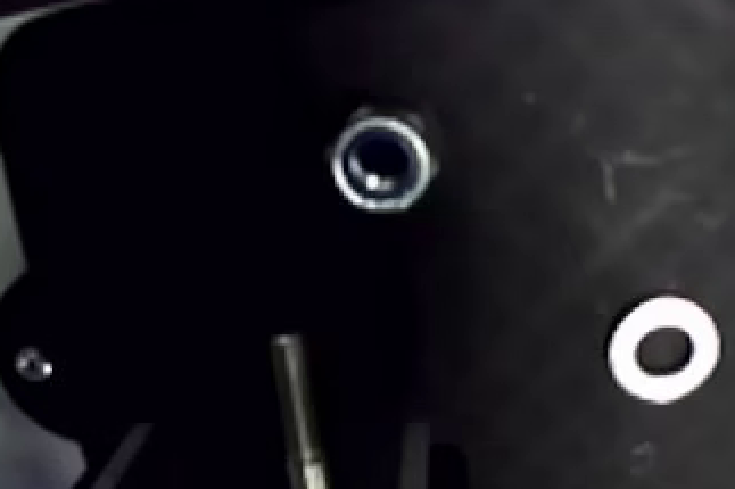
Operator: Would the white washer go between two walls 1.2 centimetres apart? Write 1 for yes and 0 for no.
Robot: 0
